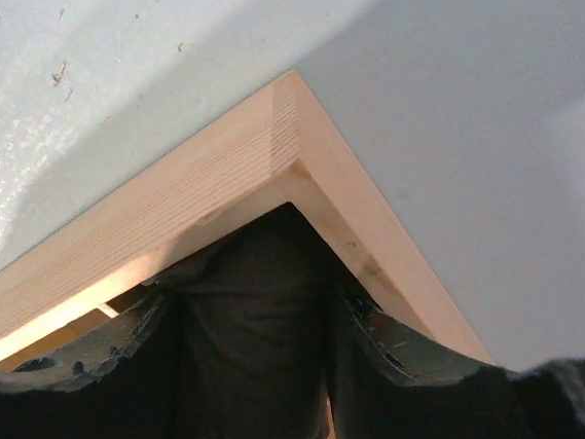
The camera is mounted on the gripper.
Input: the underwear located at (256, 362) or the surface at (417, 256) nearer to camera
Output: underwear located at (256, 362)
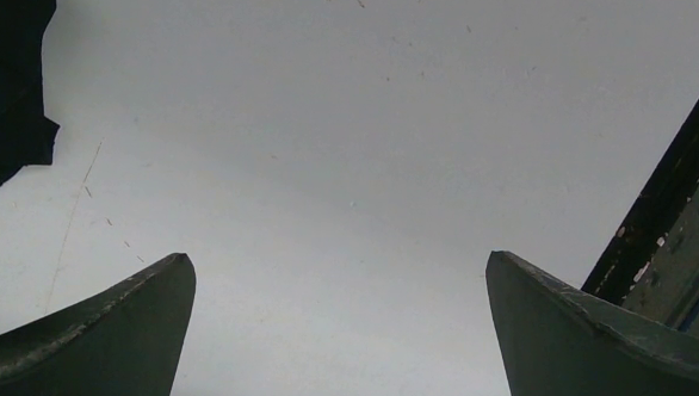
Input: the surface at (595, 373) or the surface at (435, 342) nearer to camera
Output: surface at (595, 373)
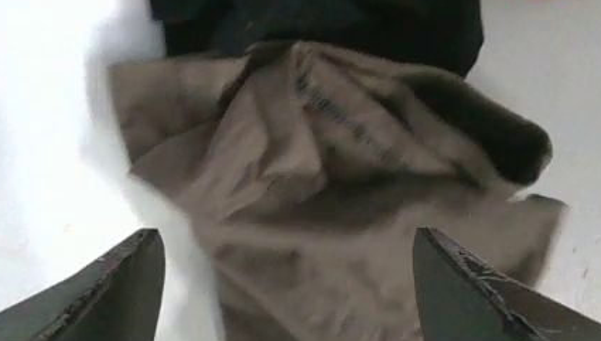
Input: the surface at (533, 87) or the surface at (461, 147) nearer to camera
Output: surface at (461, 147)
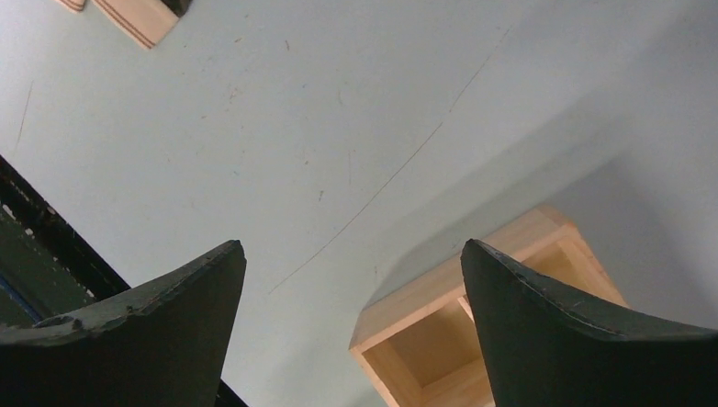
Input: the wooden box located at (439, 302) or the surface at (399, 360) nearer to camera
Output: wooden box located at (439, 302)
